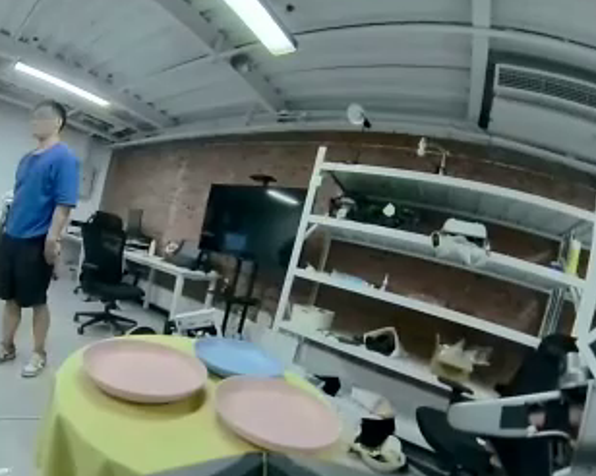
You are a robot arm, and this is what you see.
Relative to the camera, the surface at 159,186 is deeper than the surface at 113,267 by 155 centimeters.
The surface at 521,163 lies at roughly 228 centimeters from the camera.
Judging by eye, the surface at 415,357 is 216 centimeters from the camera.
From the viewpoint of this photo, the surface at 95,237 is 252 centimeters away.
Of the pair the surface at 409,333 and the surface at 120,393, the one farther out is the surface at 409,333.
The segment joining the surface at 415,357 and the surface at 159,186 has a length of 406 centimeters.
